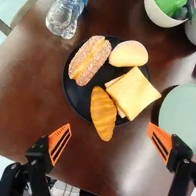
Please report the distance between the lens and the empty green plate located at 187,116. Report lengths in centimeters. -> approximately 31.0 centimeters
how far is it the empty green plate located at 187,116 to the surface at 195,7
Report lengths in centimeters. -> approximately 35.0 centimeters
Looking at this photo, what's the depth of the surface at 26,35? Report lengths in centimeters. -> approximately 27.0 centimeters
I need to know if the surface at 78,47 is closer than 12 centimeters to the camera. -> no
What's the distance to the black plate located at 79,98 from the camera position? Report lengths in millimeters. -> approximately 273 millimeters
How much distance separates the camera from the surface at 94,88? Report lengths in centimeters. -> approximately 26.3 centimeters
